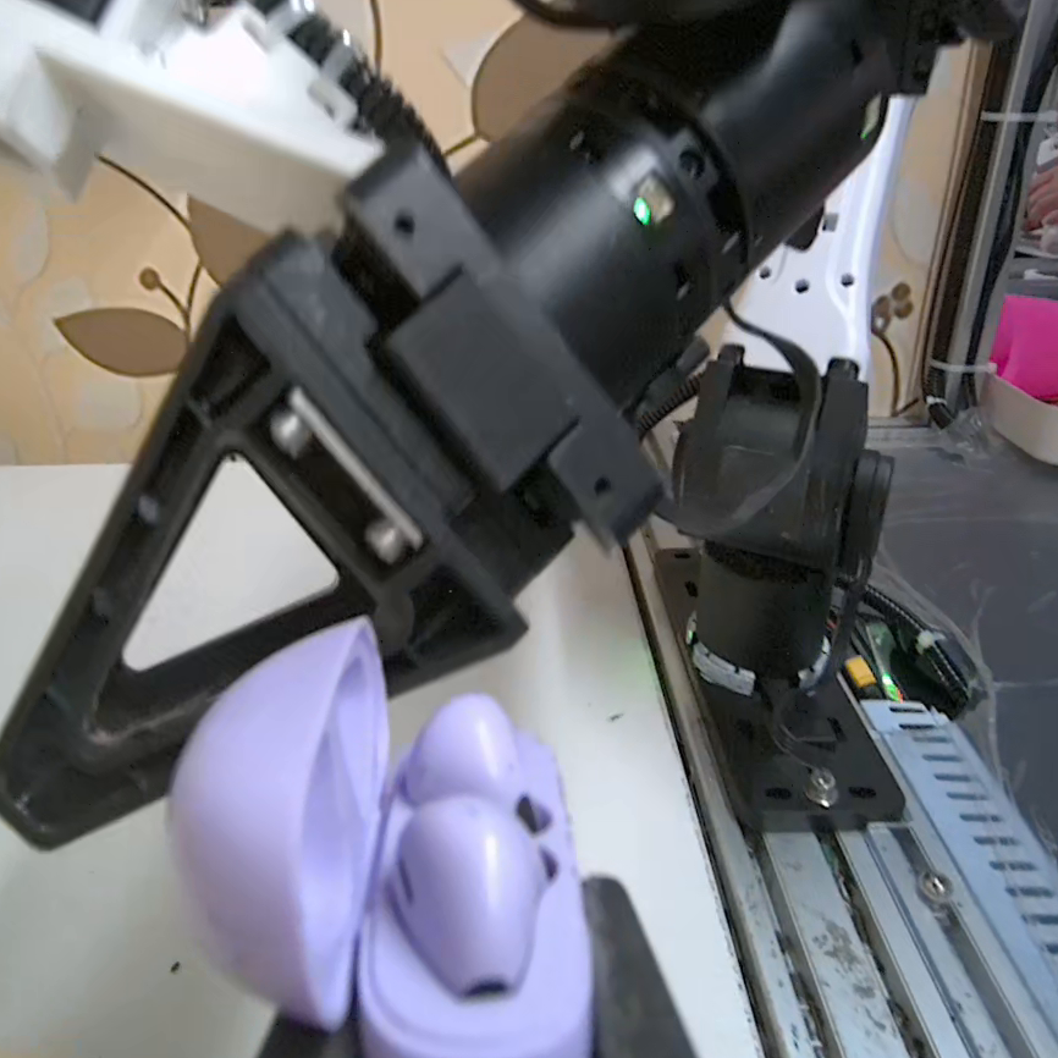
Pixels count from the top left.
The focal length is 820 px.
**Question:** Would the lilac charging case at [288, 808] be on the right or left hand side of a person looking over the camera's shoulder?
1. right
2. left
**Answer:** 2. left

**Question:** After spinning the image a half circle, would the lilac charging case at [288, 808] lie left or right of centre?
1. right
2. left
**Answer:** 1. right

